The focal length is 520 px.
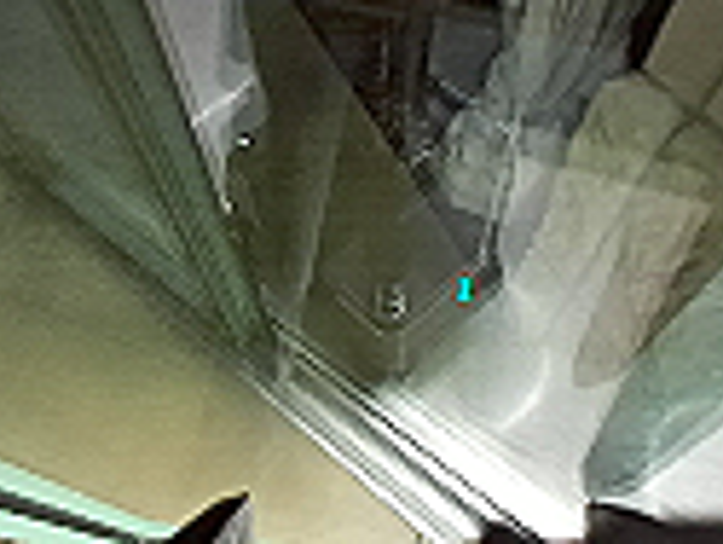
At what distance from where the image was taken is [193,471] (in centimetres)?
130.2

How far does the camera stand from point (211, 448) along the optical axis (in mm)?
1342

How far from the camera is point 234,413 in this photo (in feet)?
4.579

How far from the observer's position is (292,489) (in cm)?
133.2

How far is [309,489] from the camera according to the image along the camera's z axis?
1.335 meters

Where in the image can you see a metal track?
(367,442)

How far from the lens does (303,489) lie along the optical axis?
4.376 ft
